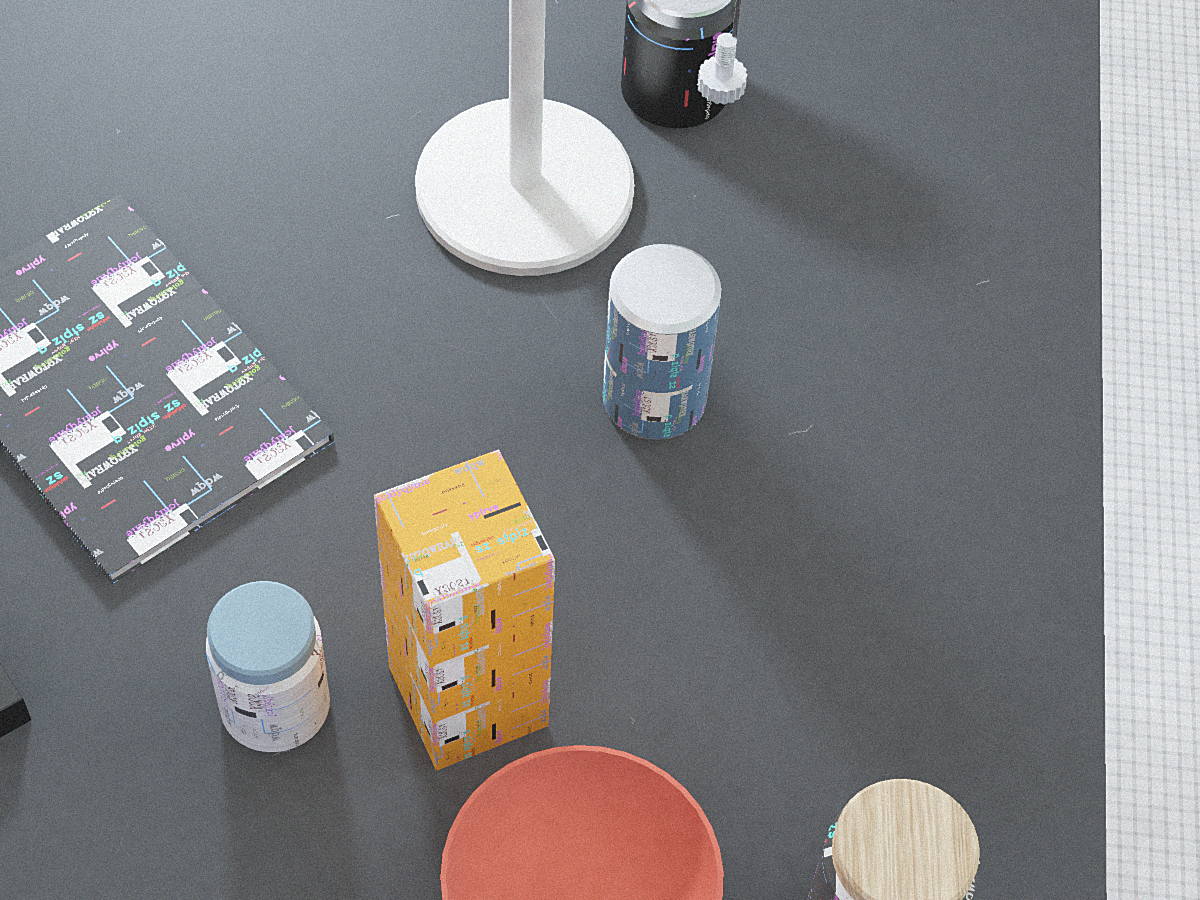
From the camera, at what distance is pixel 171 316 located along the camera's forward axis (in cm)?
145.2

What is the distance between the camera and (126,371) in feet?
4.686

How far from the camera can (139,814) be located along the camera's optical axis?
128.1 centimetres

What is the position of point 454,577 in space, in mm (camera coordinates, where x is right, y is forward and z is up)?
(-73, 1148, -64)

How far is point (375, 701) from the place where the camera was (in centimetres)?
132.4

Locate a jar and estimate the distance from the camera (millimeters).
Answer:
[267, 666], 1224 millimeters

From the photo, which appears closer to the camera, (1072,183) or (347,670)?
(347,670)

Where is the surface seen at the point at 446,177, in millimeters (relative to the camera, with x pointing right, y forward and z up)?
(-102, 1518, 181)

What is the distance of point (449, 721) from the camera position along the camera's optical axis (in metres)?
1.256

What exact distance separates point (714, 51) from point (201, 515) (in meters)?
0.456

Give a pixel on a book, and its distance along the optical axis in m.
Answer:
[135,391], 1.421 m

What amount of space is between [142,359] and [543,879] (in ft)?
1.397

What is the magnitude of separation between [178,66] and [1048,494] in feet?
2.173

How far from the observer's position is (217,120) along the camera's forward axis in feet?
5.104

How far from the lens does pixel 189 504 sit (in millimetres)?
1378

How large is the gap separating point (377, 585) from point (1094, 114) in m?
0.613

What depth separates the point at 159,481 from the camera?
4.547 feet

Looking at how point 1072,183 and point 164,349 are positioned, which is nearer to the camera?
point 164,349
